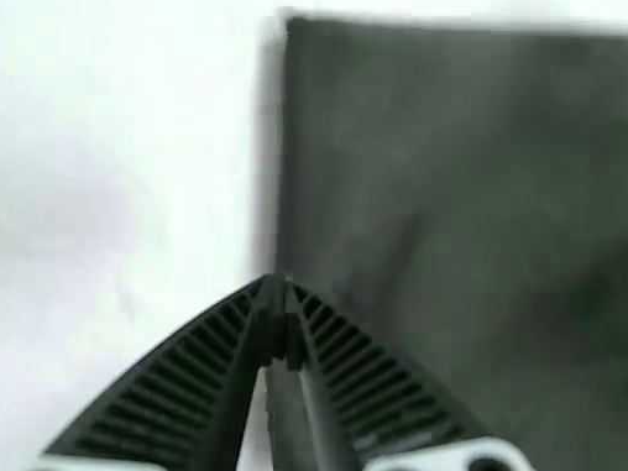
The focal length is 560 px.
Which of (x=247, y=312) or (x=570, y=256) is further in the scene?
(x=570, y=256)

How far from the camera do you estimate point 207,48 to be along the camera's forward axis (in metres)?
0.194

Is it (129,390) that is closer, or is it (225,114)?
(129,390)

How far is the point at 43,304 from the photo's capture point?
0.188 m

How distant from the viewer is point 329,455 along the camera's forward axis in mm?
86

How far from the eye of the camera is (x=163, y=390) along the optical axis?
0.307ft

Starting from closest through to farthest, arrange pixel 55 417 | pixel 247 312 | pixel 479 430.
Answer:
pixel 479 430
pixel 247 312
pixel 55 417

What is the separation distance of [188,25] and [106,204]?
6.9 cm

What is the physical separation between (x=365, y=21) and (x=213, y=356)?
143 millimetres

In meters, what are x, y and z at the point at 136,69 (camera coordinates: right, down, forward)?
(-0.061, -0.057, 0.191)

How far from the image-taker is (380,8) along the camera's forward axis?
7.91 inches

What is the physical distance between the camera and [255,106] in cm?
19.6

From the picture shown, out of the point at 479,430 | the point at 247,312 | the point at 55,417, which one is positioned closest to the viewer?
the point at 479,430

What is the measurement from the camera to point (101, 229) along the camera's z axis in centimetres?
19.0

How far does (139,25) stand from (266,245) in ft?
0.289

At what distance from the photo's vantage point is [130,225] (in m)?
0.191

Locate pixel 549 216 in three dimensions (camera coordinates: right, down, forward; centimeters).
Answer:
(8.6, -0.7, 20.5)

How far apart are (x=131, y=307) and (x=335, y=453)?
12.7cm

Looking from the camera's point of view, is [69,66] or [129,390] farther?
[69,66]

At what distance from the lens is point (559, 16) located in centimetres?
20.8

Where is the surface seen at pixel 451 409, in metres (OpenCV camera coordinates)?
(0.021, 0.027, 0.088)

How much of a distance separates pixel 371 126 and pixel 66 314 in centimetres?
12.3

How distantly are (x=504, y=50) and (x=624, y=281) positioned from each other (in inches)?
3.79
